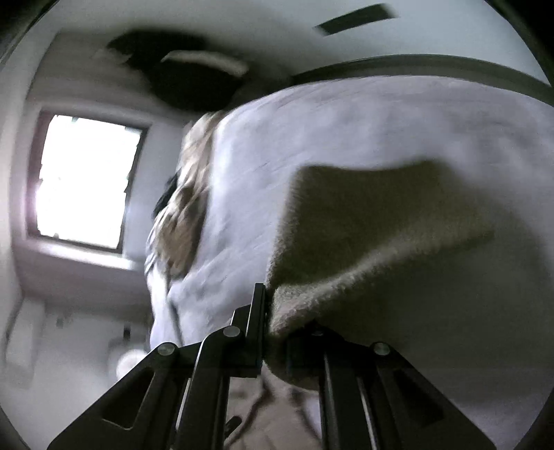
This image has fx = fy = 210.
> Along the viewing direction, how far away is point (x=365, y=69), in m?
0.910 m
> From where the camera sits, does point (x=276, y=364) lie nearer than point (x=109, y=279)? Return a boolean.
true
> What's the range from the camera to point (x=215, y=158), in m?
0.509 m
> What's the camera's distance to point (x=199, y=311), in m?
0.469 m
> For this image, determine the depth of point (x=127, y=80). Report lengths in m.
1.000 m
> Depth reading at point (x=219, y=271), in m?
0.386 m
